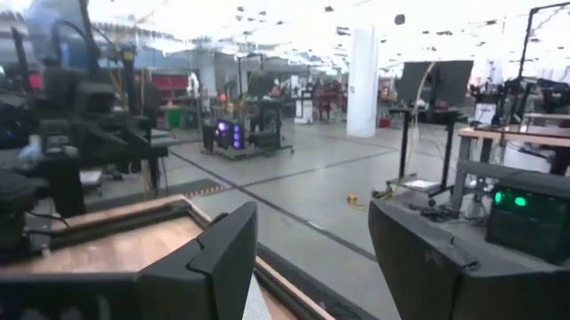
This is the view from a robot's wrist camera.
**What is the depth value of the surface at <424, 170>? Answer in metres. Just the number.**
3.73

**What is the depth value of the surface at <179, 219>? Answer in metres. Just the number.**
0.79

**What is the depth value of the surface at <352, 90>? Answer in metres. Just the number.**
5.54

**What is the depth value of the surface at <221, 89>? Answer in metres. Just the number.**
5.54

